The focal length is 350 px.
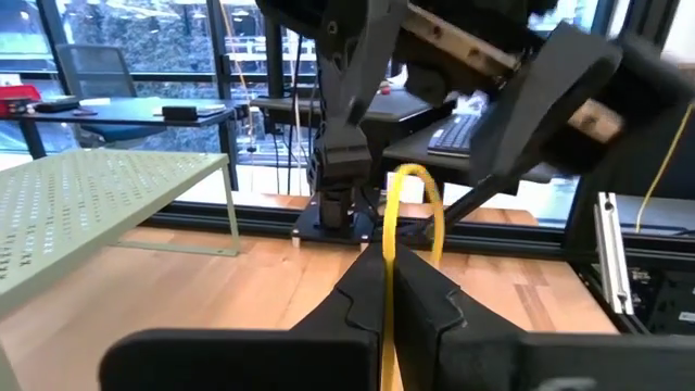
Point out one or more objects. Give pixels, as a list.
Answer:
- thin yellow rubber band (388, 235)

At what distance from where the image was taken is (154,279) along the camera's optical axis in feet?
1.532

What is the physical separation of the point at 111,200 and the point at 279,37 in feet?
2.582

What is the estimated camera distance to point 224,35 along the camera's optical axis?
311.8 centimetres

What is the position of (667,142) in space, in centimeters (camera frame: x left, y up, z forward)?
(-234.7, 41.6, 257.8)

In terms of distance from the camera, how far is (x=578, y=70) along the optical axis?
0.431 feet

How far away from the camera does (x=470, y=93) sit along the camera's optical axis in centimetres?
17.9

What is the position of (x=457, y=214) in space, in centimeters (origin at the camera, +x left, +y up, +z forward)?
(-15.6, -2.3, 51.3)

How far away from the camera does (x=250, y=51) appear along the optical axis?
315.6 cm

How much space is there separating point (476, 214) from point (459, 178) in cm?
12.0

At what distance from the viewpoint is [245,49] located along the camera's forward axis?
3.150 metres

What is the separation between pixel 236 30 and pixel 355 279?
138.45 inches

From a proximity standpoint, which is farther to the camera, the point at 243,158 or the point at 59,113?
the point at 243,158

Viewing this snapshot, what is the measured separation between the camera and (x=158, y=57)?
321.9 cm

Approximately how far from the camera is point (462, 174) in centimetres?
74.0

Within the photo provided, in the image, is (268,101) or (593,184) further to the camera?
(268,101)

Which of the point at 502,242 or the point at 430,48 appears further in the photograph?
the point at 502,242

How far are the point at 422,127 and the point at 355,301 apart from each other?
0.930 meters
